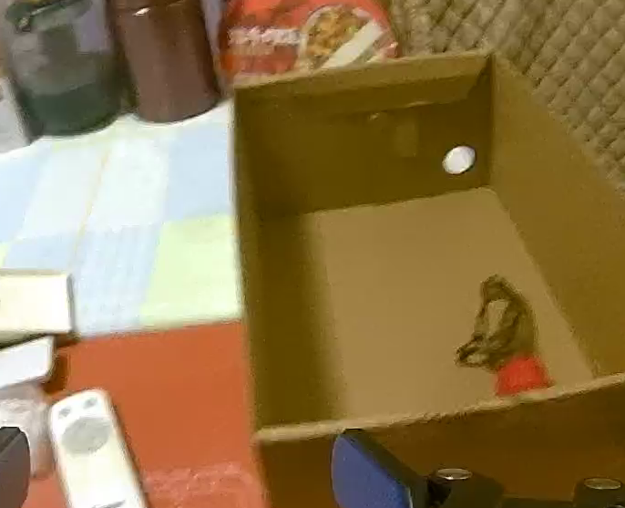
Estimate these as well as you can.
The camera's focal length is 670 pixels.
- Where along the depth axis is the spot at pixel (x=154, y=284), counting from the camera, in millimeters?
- 529 mm
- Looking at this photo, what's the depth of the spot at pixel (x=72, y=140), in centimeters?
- 74.0 cm
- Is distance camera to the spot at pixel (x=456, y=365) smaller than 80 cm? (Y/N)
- Y
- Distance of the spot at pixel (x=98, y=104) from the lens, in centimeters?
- 74.2 cm
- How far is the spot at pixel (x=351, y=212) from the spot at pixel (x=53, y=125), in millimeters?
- 382 mm
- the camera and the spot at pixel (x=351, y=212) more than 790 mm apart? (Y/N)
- N
